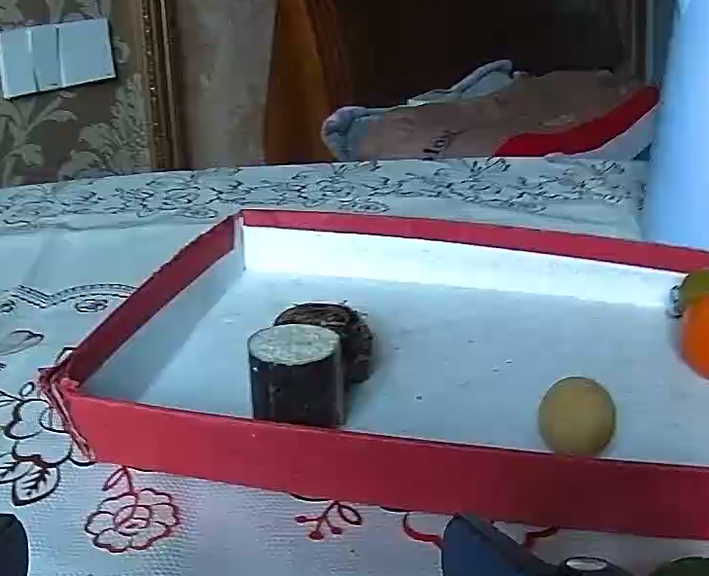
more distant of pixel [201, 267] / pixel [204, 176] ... pixel [204, 176]
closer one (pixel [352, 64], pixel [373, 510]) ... pixel [373, 510]
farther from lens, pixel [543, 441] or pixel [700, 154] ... pixel [700, 154]
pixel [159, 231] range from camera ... 46.8 centimeters
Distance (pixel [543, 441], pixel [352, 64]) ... 109.8 centimeters
